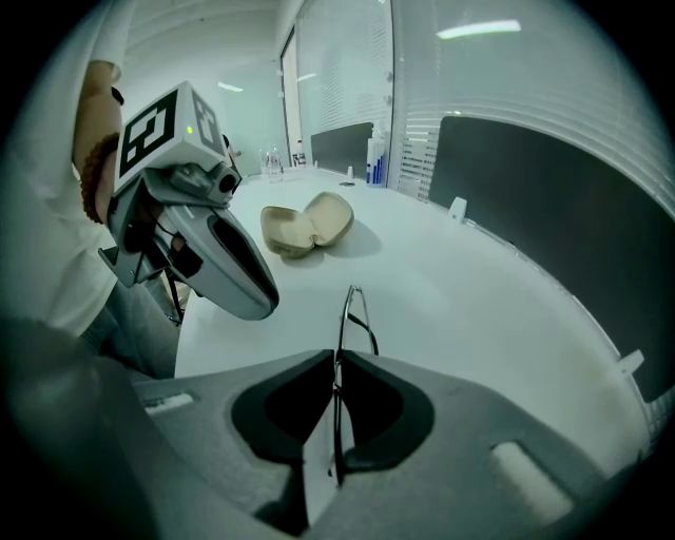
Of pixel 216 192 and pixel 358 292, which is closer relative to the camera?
pixel 216 192

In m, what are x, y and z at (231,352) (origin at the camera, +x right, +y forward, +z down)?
(-0.098, 0.122, 0.077)

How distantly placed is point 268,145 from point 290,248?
2.689 meters

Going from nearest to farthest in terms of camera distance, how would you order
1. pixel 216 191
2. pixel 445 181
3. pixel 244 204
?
pixel 216 191 → pixel 445 181 → pixel 244 204

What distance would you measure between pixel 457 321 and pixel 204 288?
0.229 meters

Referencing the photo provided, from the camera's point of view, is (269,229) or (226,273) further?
(269,229)

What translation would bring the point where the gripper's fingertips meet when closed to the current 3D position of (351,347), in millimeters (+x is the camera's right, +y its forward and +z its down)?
(20, 24, 15)

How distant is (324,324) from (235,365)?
0.090 metres

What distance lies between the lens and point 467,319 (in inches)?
5.59

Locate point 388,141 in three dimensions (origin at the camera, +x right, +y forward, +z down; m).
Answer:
(0.191, 0.481, -0.479)

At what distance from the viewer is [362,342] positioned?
134 millimetres

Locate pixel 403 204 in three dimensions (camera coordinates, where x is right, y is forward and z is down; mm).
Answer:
(196, 433, -197)

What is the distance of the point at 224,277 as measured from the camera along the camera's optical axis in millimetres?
90

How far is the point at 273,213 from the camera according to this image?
30.0 cm

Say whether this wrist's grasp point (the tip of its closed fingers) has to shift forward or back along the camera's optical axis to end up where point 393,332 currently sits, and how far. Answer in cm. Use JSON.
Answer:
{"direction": "forward", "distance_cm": 3.3}

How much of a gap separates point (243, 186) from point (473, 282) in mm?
1129

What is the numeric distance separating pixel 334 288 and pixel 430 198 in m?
0.427

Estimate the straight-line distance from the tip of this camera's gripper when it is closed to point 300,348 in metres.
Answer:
0.038

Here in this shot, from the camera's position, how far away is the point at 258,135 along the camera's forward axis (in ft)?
5.832

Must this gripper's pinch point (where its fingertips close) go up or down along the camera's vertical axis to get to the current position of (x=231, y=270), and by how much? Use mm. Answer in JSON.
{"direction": "up", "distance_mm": 53}

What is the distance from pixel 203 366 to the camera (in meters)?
0.107

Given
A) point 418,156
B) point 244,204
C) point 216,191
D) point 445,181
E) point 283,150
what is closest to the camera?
point 216,191

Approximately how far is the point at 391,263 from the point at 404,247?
54mm

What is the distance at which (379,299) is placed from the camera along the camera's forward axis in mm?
171

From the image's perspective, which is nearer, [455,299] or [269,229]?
[455,299]

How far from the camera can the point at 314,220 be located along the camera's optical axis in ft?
0.991

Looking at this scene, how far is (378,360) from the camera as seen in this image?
0.283 ft
